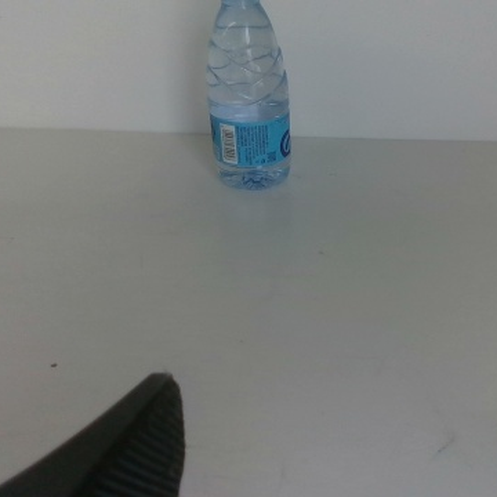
**Question:** Please say if the bottle seen at (247, 78) is on the left or right of the tool.
**Answer:** Left

**Question:** Using the camera on my hand, how far up or down is the bottle seen at (247, 78) from where I point? Round it.
**Answer:** Up 3 cm

**Question:** gripper pushed 20 cm where it points... still short of the bottle seen at (247, 78)?
**Answer:** Yes

